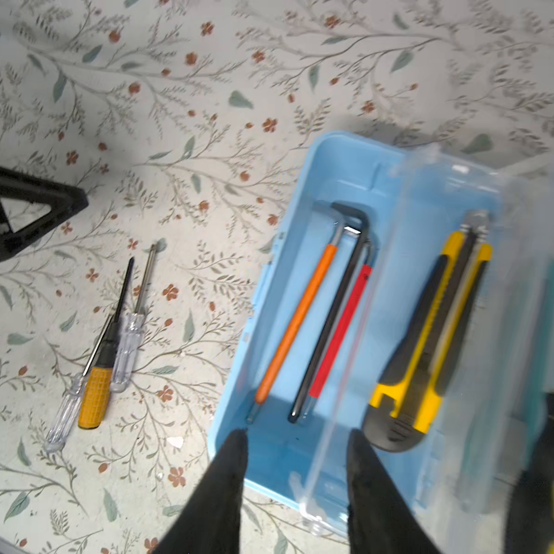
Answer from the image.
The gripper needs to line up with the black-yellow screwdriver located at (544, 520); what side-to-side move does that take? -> Right: 4.1 in.
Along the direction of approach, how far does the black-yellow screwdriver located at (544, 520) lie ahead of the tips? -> 0.3 in.
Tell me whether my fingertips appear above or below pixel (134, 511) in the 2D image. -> Above.
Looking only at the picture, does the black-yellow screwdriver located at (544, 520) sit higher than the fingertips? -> No.
